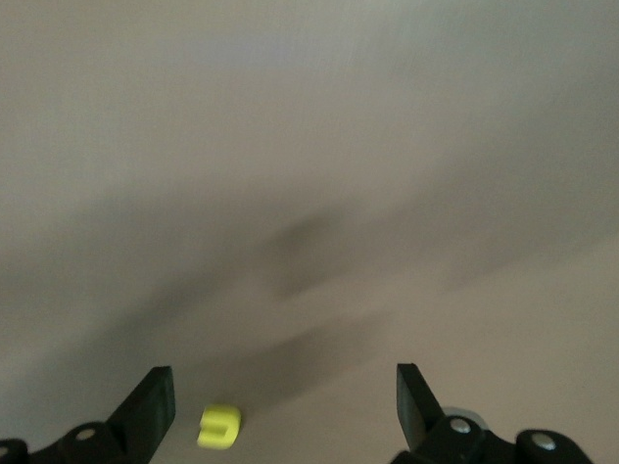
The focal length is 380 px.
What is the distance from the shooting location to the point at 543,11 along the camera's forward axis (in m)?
0.18

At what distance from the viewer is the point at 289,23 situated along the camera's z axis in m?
0.18

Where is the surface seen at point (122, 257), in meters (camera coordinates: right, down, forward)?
(-0.105, 0.015, 0.212)

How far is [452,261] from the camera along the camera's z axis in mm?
219

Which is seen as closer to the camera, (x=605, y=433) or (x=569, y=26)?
(x=569, y=26)

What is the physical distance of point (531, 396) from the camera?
248mm

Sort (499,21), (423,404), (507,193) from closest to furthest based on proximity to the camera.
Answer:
1. (423,404)
2. (499,21)
3. (507,193)

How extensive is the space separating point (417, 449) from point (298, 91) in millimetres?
162

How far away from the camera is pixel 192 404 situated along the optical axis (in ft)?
0.79

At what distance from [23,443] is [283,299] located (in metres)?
0.14

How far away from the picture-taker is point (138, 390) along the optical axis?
5.04 inches

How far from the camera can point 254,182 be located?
203mm

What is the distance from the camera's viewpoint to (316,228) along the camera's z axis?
0.21 meters

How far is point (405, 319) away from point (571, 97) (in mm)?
150

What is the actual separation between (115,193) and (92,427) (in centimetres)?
13.0

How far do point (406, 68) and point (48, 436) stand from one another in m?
0.31

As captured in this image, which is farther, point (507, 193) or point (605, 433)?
point (605, 433)

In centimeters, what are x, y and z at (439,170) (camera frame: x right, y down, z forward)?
(7.0, -3.3, 20.4)

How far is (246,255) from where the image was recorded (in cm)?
21.4

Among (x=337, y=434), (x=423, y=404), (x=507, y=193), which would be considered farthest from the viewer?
(x=337, y=434)

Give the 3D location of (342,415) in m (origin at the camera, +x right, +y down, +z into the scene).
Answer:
(0.022, 0.120, 0.247)

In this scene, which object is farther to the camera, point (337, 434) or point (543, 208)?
point (337, 434)
